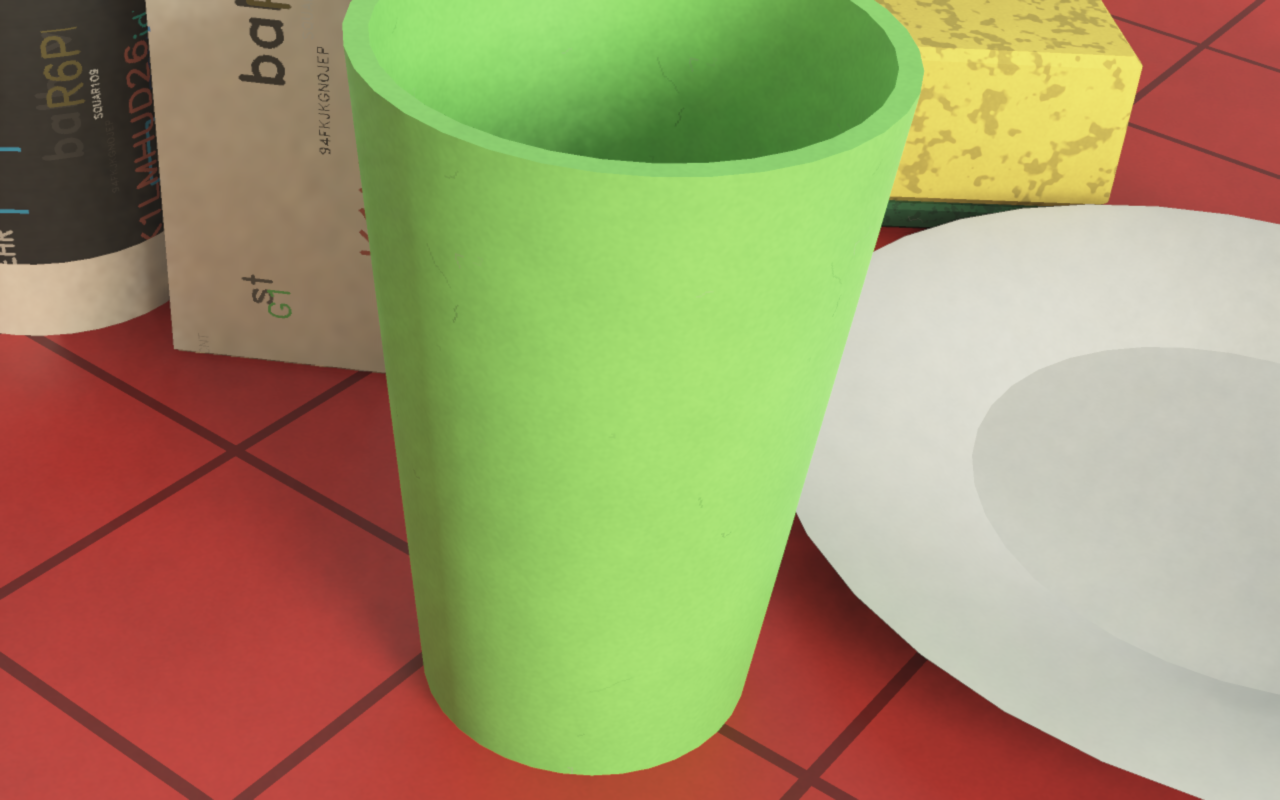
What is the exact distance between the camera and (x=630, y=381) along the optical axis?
213 mm

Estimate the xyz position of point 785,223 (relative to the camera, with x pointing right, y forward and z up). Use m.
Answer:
(0.016, 0.204, 0.019)

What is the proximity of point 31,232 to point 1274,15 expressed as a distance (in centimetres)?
33.9

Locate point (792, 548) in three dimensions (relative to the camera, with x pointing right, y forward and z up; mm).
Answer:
(25, 305, -24)

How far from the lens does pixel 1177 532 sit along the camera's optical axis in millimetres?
309

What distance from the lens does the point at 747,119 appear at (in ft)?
0.836

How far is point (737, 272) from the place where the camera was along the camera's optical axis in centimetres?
20.5

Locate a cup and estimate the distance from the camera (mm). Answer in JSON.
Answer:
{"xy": [613, 334], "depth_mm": 208}

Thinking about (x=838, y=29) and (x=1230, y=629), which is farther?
(x=1230, y=629)

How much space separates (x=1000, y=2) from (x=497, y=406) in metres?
0.214

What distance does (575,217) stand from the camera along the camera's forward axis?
0.198 metres

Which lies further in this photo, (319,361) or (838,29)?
(319,361)

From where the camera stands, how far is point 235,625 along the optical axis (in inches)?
11.01

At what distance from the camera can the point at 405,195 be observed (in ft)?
0.688

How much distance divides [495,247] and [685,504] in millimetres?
43

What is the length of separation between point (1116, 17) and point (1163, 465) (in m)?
0.208

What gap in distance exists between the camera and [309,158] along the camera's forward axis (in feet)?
1.021
